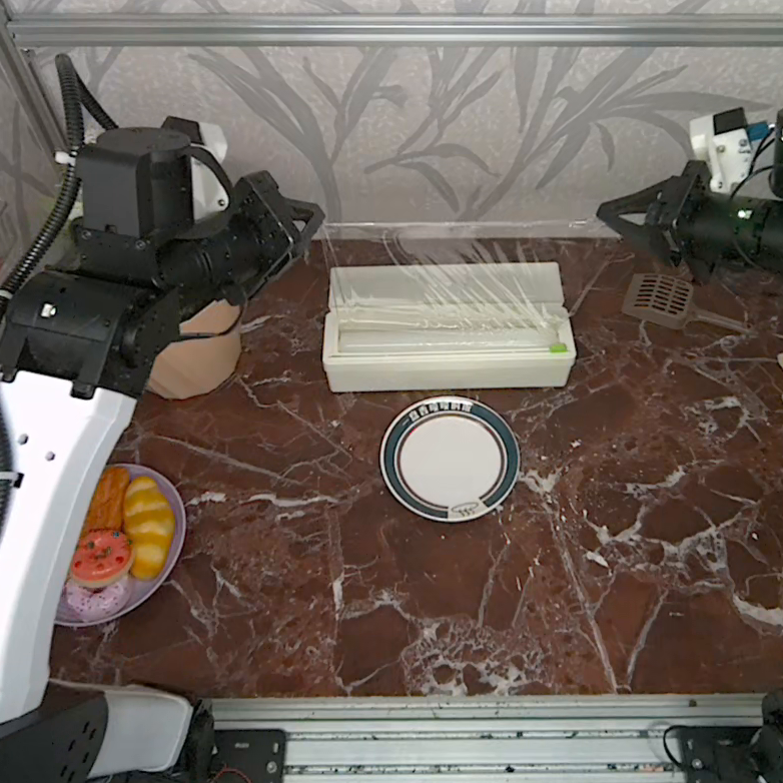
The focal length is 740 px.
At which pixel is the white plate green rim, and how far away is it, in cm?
(451, 458), 97.5 cm
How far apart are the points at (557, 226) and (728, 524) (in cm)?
50.4
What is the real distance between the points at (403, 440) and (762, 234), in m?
0.567
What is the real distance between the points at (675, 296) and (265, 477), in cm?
66.0
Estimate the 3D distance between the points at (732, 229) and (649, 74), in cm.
55.0
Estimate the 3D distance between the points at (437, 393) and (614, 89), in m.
0.506
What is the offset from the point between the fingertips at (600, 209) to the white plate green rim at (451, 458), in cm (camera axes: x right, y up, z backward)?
-12.8, -28.9, -29.4
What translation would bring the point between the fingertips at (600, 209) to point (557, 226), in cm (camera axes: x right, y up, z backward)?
-4.2, -1.7, 1.2
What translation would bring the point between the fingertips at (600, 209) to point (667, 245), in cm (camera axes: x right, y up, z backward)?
3.7, -4.0, 7.7
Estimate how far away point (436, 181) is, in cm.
118.6
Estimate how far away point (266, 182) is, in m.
0.563
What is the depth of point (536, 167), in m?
1.160
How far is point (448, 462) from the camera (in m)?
0.965
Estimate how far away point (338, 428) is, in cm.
101.5
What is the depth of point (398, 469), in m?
0.963
